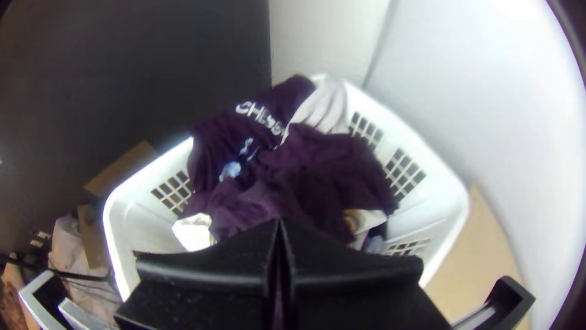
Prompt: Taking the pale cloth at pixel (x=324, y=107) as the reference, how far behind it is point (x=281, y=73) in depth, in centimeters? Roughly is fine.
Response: 61 cm

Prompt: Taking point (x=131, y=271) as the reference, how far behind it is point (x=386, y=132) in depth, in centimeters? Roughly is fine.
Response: 14 cm

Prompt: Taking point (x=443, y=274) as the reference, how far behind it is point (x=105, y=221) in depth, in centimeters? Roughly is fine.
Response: 5 cm

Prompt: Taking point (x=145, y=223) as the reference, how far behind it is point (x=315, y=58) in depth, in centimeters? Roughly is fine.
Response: 37 cm

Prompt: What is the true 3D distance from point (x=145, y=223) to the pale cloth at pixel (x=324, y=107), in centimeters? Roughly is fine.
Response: 44 cm

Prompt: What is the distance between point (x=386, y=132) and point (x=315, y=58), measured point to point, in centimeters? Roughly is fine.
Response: 50 cm

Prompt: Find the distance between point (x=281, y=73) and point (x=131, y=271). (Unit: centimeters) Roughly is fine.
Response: 104 cm

